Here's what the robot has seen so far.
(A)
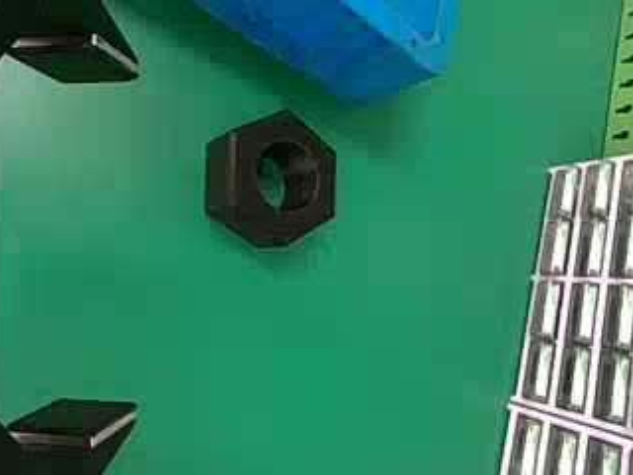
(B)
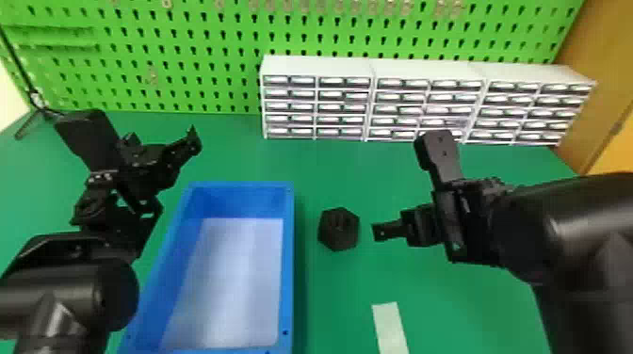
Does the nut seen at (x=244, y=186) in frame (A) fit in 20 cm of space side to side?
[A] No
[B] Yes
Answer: B
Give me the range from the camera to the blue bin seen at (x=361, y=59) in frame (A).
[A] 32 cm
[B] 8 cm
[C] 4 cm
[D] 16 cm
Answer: A
